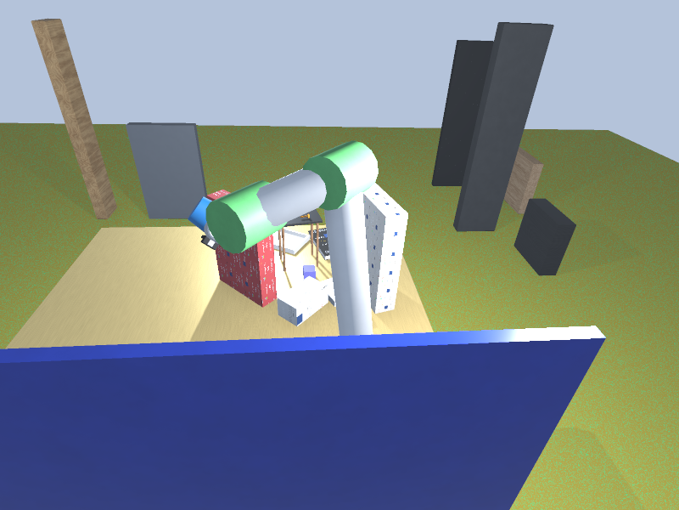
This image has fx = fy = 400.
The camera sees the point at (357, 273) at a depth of 662 millimeters.
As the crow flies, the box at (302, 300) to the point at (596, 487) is 1458 millimeters.
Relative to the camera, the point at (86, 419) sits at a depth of 472 millimeters.
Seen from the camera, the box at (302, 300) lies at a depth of 1057 millimeters.
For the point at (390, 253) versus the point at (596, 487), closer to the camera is the point at (390, 253).
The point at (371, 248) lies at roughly 1063 millimeters from the camera.
